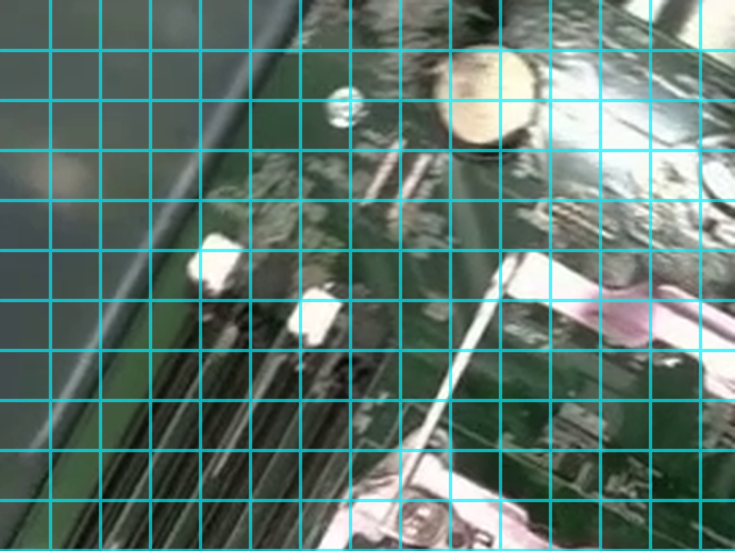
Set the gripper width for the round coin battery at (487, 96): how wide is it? Around 0.8 inches.
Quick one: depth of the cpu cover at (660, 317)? Around 8.3 inches.
